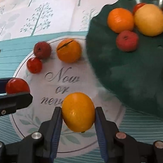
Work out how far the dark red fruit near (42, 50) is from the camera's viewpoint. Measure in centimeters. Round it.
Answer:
21 centimeters.
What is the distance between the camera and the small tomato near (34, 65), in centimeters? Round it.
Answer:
20 centimeters.
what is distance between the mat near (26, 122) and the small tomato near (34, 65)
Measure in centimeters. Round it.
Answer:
9 centimeters.
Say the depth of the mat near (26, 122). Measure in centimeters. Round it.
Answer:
19 centimeters.
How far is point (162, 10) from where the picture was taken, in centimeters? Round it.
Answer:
17 centimeters.
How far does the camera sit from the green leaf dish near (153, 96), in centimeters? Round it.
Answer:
15 centimeters.
